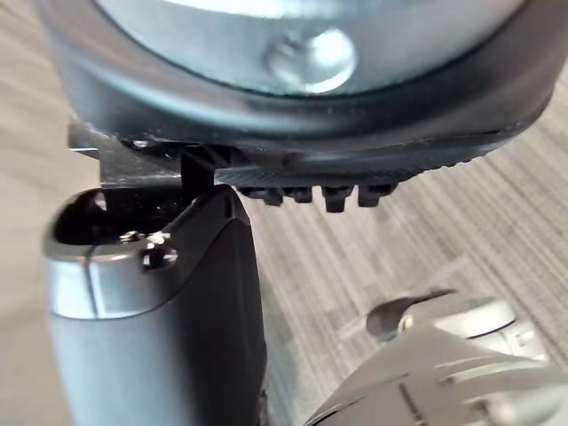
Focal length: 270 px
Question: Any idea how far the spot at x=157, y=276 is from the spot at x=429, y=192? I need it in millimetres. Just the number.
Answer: 622

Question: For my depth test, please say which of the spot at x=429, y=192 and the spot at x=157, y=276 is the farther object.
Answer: spot at x=429, y=192

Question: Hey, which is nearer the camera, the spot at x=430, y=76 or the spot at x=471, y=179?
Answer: spot at x=430, y=76

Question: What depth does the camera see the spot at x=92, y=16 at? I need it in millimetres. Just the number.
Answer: 45

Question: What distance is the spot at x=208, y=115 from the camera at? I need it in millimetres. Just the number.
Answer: 52

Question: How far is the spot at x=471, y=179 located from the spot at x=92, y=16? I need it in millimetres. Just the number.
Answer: 658

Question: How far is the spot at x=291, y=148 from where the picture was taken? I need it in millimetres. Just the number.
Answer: 60

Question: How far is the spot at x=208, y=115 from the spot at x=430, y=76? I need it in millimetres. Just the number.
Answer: 44

